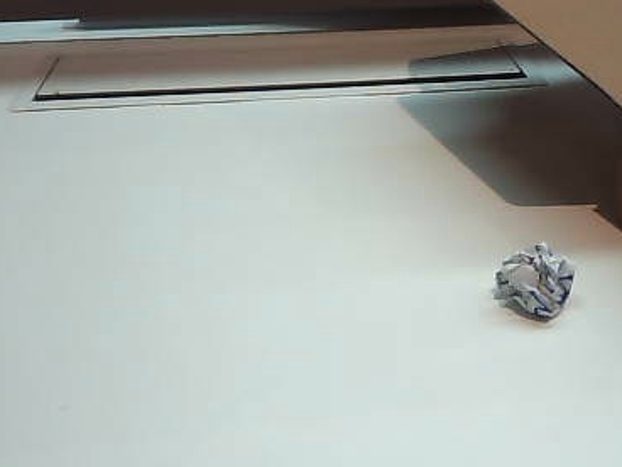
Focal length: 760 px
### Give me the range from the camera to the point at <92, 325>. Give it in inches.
14.2 inches

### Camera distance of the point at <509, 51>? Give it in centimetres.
64.4 centimetres

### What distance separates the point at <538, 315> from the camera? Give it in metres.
0.345 metres

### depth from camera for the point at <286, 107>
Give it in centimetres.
56.4 centimetres

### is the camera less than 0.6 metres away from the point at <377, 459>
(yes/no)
yes

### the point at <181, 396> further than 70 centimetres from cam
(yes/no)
no

